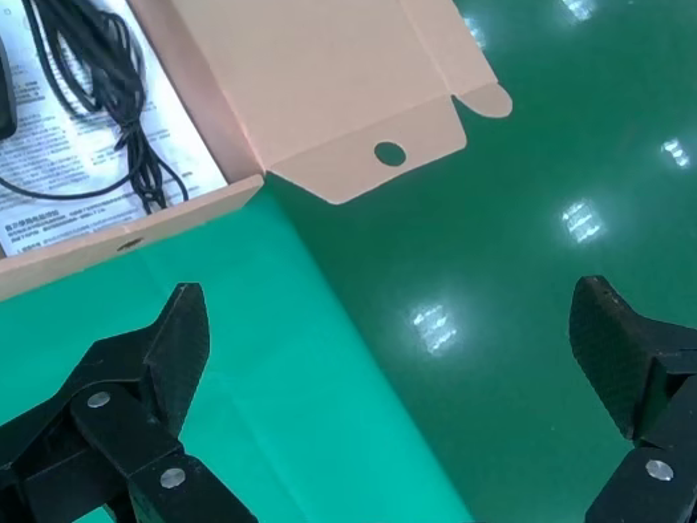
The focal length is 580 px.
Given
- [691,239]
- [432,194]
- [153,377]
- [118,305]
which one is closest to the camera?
[153,377]

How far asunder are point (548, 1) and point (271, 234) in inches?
18.34

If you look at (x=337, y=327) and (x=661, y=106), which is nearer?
(x=337, y=327)

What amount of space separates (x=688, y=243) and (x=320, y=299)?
46.7 cm

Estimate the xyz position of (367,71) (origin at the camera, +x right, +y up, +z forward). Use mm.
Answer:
(15, 152, 463)

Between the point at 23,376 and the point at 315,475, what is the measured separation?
0.617 feet

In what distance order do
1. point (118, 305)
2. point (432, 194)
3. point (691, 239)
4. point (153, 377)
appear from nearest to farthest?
point (153, 377), point (118, 305), point (432, 194), point (691, 239)

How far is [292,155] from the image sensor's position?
1.329ft

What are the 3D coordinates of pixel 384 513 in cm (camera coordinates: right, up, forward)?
(2.5, -17.3, 39.6)

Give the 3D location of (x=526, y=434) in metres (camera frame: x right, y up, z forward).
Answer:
(0.147, -0.143, 0.475)

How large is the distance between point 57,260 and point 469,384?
31.3 centimetres

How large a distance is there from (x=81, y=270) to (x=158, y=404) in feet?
0.905

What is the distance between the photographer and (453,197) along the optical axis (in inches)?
20.58

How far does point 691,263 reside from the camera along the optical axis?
2.106 feet

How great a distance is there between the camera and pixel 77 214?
36.7cm

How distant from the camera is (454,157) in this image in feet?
1.764

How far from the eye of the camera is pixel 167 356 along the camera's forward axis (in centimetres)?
12.0

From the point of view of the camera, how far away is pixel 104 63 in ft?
1.333

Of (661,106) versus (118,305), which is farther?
(661,106)

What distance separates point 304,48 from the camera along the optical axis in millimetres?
438

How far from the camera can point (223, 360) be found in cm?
38.0

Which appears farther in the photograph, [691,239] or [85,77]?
[691,239]

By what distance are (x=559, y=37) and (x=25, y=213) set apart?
578mm
